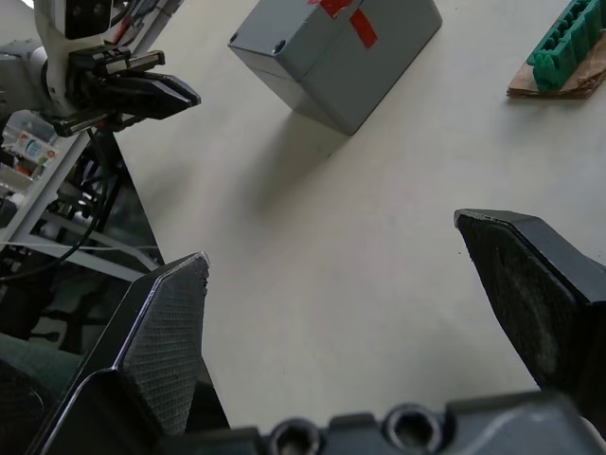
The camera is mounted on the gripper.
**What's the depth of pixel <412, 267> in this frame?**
15.3 cm.

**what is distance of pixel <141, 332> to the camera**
Its depth is about 6.5 cm.

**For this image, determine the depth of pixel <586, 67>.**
Depth: 14.3 cm.

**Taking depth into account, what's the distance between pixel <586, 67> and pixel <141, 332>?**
The distance is about 17.9 cm.

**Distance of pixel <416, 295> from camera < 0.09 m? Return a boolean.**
False

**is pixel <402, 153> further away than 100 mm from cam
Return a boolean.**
True

